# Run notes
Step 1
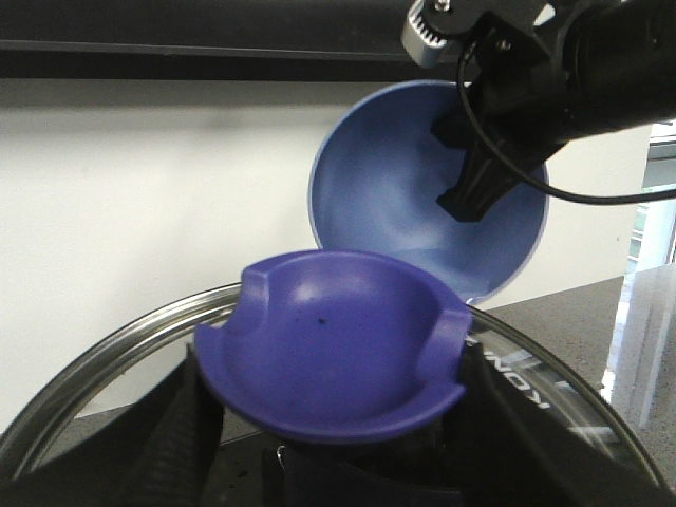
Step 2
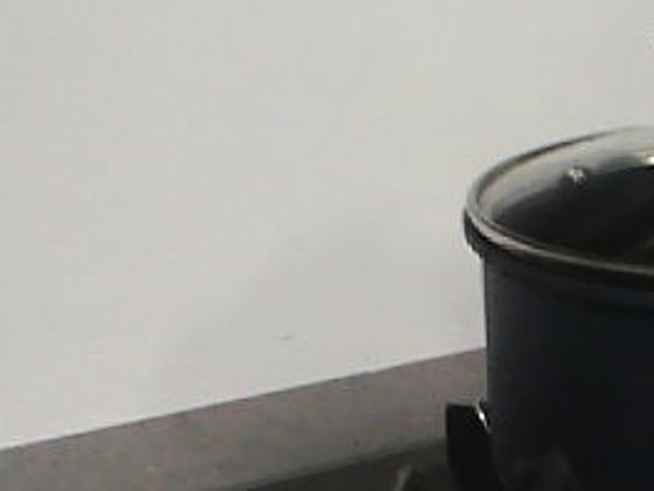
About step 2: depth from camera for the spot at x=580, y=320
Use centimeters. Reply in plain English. The camera sees the spot at x=580, y=320 at a depth of 29.0 cm.
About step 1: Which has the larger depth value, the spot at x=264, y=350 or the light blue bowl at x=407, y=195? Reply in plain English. Of the spot at x=264, y=350 and the light blue bowl at x=407, y=195, the one with the larger depth is the light blue bowl at x=407, y=195.
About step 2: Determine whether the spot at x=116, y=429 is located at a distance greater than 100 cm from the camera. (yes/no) no
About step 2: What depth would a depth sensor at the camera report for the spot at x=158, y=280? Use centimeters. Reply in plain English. The distance between the camera and the spot at x=158, y=280 comes out to 57.3 cm.
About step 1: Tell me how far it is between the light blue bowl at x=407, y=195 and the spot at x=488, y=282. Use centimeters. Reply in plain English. distance from the light blue bowl at x=407, y=195 to the spot at x=488, y=282 is roughly 7.6 cm
